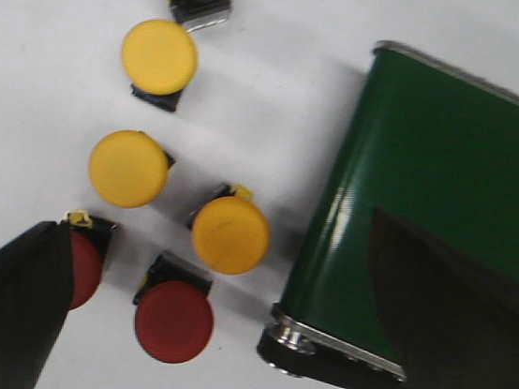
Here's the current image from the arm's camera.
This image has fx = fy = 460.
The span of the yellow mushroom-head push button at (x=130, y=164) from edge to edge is 3.8 centimeters.
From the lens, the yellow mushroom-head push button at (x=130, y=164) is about 22.4 centimeters away.
